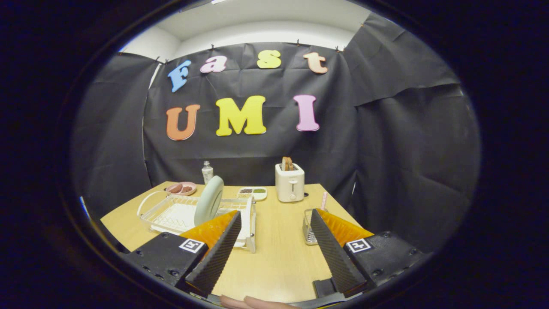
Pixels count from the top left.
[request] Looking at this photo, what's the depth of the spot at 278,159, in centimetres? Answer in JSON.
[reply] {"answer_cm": 97.3}
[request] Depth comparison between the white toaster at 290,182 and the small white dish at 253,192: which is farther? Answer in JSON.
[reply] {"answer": "small white dish"}
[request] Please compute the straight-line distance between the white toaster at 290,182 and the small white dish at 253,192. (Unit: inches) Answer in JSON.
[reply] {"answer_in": 9.4}
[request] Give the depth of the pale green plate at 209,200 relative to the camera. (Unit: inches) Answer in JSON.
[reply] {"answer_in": 12.6}
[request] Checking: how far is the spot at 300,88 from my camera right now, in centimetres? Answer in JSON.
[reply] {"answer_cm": 94.3}
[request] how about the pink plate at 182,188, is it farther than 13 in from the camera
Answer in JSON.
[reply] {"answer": true}
